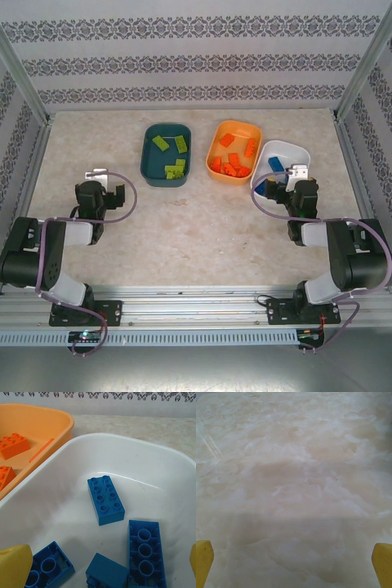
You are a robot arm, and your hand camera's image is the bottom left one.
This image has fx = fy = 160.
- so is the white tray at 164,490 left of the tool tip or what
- No
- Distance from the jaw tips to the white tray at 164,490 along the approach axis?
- 5.5 in.
